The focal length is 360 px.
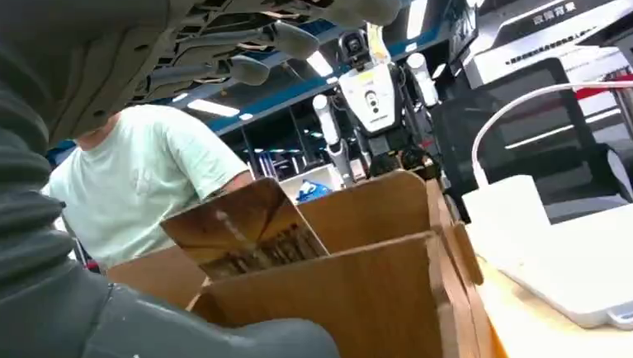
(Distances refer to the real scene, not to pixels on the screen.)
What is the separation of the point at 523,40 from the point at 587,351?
19.908 feet

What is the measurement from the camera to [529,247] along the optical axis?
284mm

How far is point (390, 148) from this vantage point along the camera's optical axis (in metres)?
2.25

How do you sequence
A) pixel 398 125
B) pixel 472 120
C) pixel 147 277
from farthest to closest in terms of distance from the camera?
pixel 398 125, pixel 472 120, pixel 147 277

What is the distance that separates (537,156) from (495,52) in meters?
4.70

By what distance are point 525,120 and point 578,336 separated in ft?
4.14

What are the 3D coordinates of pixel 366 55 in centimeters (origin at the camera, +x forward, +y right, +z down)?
(228.6, 32.3, -79.2)

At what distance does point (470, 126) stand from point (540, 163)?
289 mm

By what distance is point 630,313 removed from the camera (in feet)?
0.69

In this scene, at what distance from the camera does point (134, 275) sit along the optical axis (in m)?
0.19

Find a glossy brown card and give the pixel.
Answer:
[243, 229]

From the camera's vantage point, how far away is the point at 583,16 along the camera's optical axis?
498.8 centimetres

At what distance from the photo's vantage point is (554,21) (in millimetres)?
5066

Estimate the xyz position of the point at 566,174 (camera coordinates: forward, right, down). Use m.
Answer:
(1.191, 0.842, -0.015)

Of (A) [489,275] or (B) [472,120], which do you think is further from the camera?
(B) [472,120]

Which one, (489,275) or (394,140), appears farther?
(394,140)

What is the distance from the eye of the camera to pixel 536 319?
9.70 inches

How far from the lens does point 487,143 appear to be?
137.4cm
